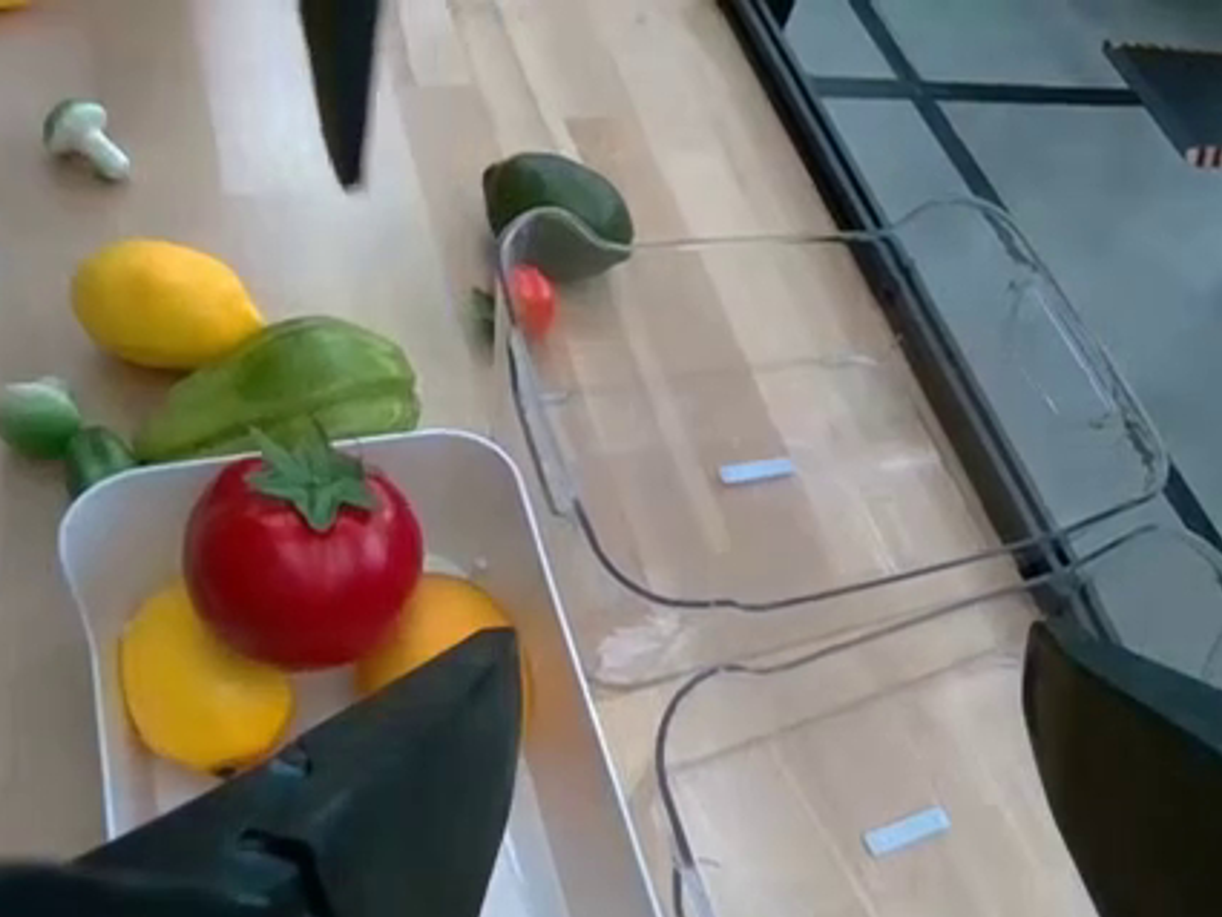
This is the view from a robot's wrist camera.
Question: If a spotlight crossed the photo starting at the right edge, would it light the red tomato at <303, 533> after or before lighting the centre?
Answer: After.

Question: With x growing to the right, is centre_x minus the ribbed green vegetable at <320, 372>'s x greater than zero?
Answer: Yes.

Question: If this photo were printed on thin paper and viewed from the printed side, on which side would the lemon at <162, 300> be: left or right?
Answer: Left.

